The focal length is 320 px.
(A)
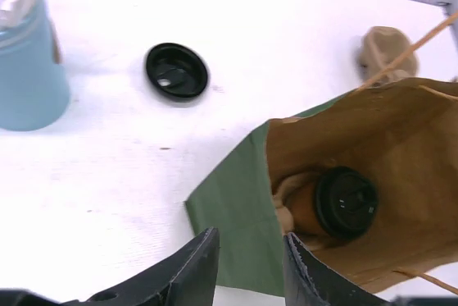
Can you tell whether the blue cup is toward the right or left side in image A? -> left
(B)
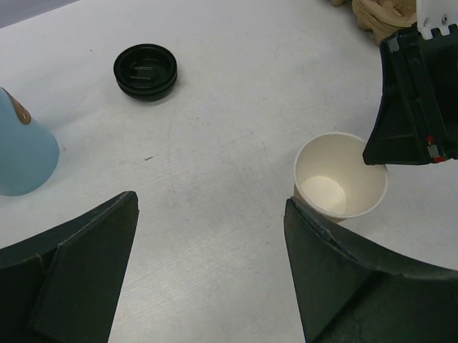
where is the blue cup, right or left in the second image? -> left
